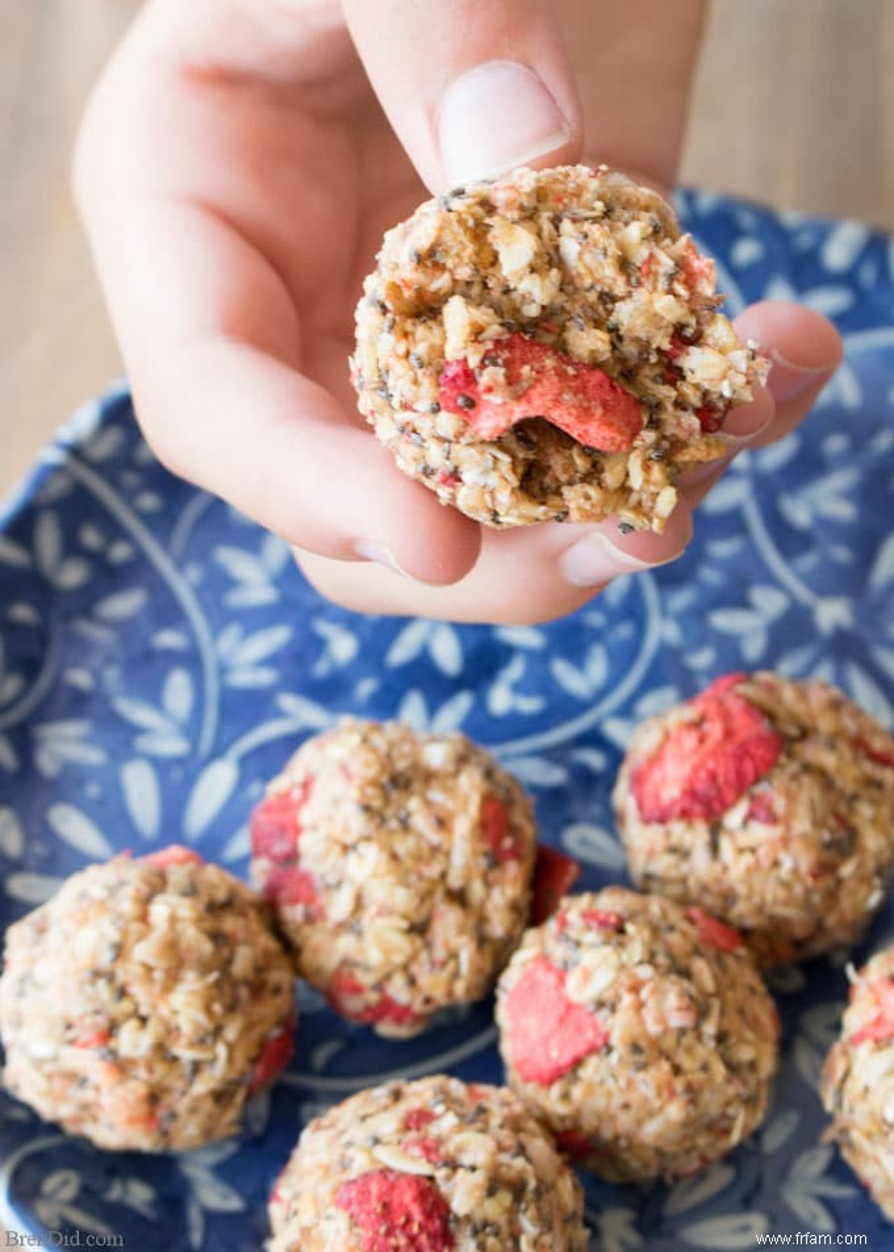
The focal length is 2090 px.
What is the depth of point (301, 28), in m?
0.316
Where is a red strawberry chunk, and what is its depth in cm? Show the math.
Position in the image: (541, 395)
Edges: (441, 374), (640, 416)
Apparent size = sqrt((640 - 441)^2 + (416 - 374)^2) = 203 px
Real size ≈ 2.1 cm
Distance from the camera = focal length * real size / apparent size = 2090 * 2.1 / 203 = 21.6 cm
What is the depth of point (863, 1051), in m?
0.274
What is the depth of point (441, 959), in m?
0.288
